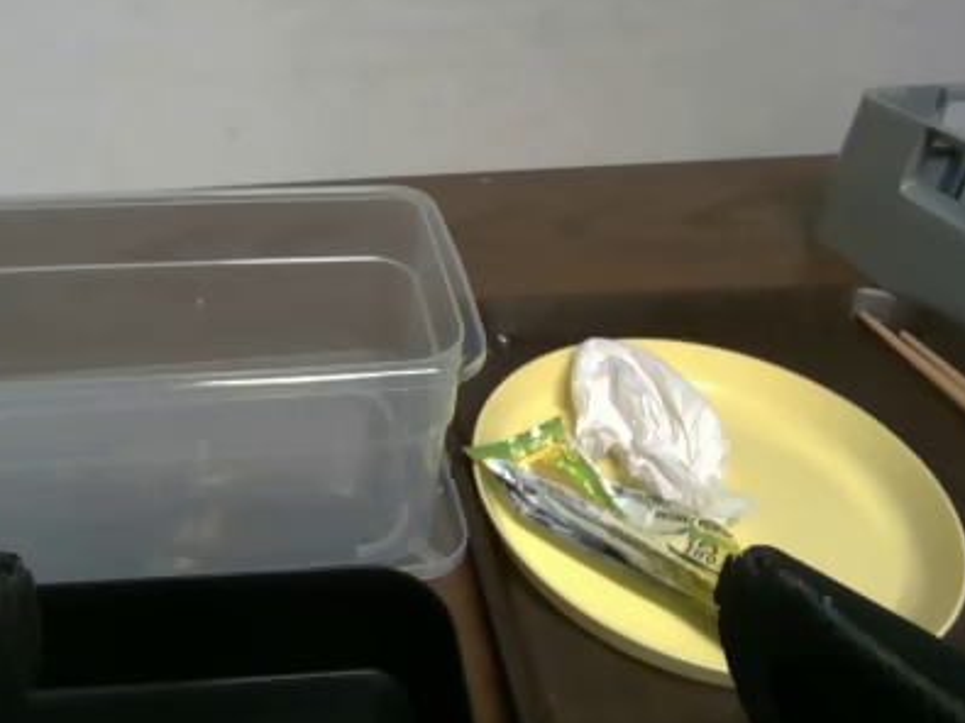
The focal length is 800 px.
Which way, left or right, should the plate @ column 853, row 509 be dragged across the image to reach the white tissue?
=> left
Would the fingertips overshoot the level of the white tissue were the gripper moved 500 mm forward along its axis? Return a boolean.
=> true
